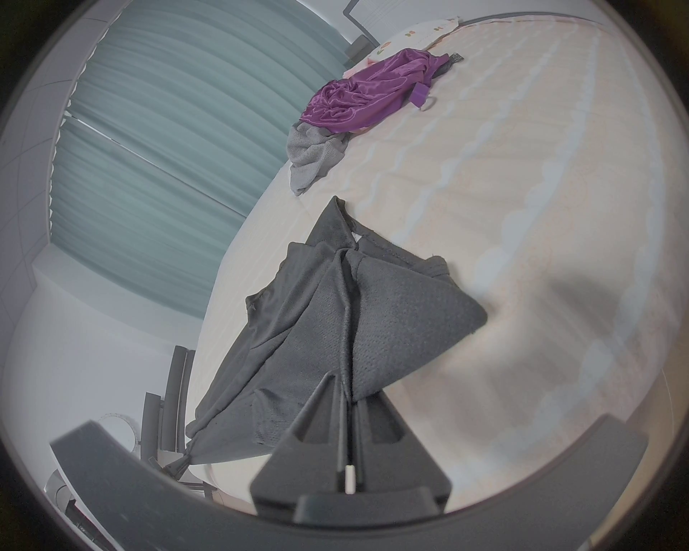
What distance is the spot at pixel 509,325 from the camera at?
7.2 cm.
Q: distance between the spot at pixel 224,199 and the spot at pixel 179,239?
67.2 cm.
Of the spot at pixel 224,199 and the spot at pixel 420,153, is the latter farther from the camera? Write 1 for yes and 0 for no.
0
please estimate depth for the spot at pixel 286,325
19.0 cm.
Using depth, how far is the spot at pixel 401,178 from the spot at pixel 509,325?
16.5 cm.
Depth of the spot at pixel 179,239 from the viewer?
147.6 cm.
